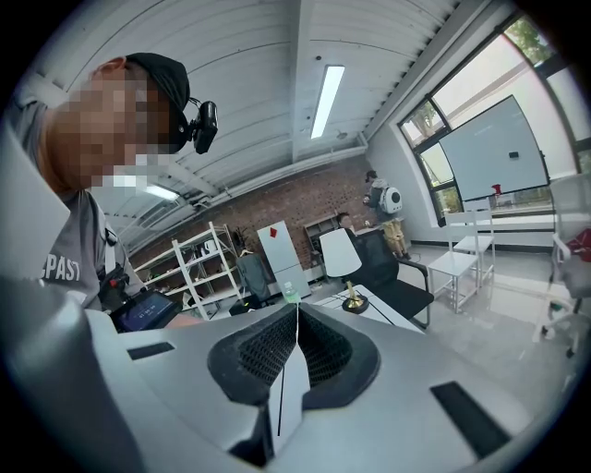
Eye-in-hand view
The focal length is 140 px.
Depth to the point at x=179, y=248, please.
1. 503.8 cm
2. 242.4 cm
2. 242.4 cm
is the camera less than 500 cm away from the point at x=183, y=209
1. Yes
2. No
1. Yes
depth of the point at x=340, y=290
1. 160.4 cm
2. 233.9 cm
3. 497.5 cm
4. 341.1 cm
2. 233.9 cm
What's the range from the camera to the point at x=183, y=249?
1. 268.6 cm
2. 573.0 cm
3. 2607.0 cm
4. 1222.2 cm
1. 268.6 cm
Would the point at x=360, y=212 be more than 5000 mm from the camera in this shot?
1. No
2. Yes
1. No
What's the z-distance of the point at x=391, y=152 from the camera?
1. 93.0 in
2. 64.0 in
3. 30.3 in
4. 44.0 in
1. 93.0 in
